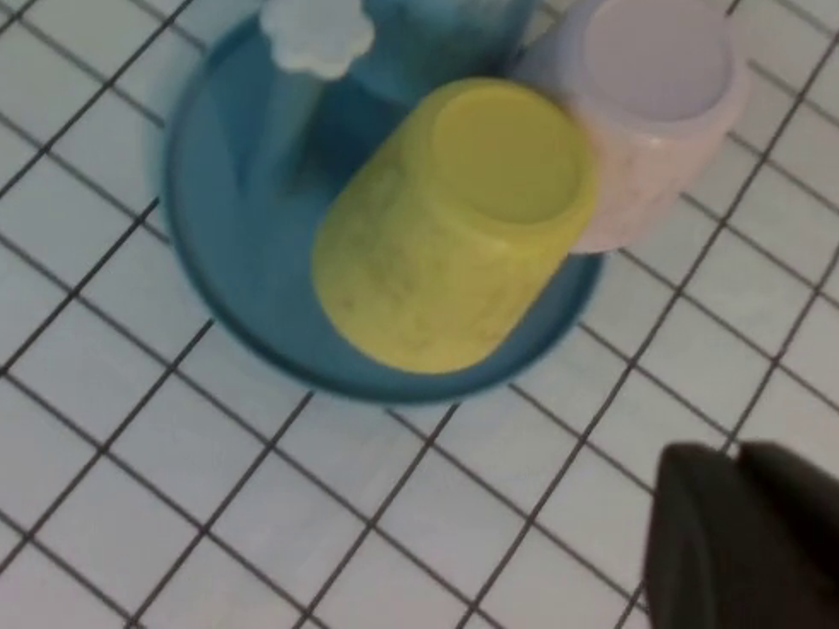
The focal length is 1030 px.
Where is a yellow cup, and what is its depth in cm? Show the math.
Location: (458, 228)
Endpoints: (368, 161), (541, 290)
Apparent size = √((541 - 368)² + (290 - 161)²) = 216 px
True size ≈ 6.4 cm
Distance = focal length · true size / apparent size = 1030 · 6.4 / 216 = 30.5 cm
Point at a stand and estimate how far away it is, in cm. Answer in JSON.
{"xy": [222, 211], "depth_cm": 42.3}
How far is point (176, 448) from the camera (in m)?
0.393
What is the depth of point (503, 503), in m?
0.406
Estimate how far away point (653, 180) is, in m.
0.327
